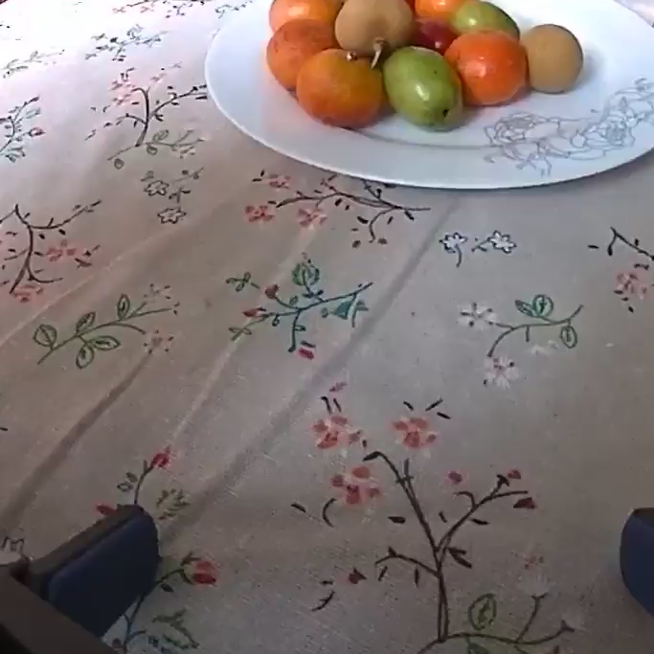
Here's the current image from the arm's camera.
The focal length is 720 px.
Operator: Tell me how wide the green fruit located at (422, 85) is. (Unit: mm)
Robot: 27
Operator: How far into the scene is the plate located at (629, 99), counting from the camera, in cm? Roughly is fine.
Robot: 28
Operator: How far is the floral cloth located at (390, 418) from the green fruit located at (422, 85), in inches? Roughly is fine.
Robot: 5
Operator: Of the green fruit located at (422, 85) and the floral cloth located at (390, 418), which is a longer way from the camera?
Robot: green fruit
